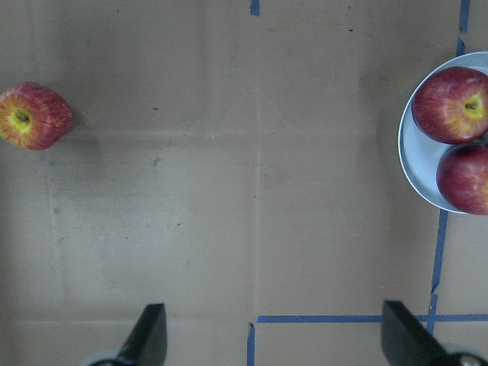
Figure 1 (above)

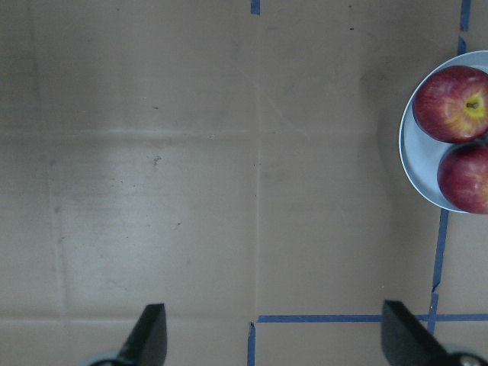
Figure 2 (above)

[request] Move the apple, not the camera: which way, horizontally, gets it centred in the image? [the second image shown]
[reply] Left
